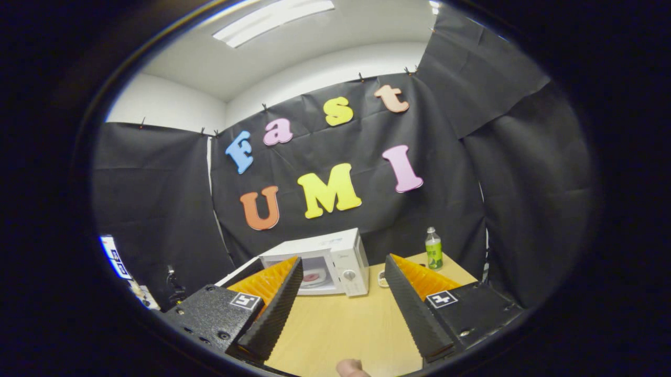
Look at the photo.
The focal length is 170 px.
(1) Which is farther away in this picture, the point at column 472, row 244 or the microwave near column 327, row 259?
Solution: the point at column 472, row 244
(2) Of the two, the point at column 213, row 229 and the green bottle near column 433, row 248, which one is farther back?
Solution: the point at column 213, row 229
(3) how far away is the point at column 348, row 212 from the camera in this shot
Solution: 100.5 centimetres
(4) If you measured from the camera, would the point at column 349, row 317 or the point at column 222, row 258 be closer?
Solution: the point at column 349, row 317
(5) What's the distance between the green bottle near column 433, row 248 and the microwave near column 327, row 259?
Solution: 41.8 centimetres
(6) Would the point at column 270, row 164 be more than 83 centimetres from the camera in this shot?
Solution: yes
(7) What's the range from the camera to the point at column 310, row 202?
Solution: 105.5 centimetres
